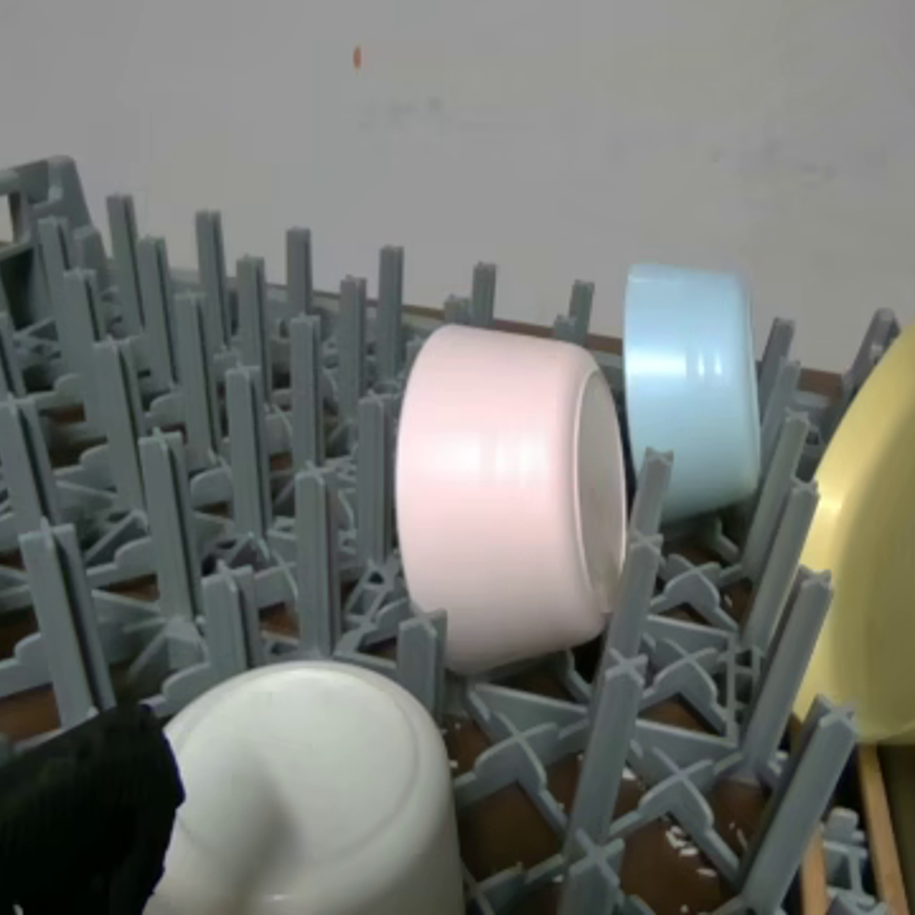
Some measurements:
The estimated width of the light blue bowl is 5.1cm.
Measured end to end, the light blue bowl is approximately 9.9cm.
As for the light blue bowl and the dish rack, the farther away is the dish rack.
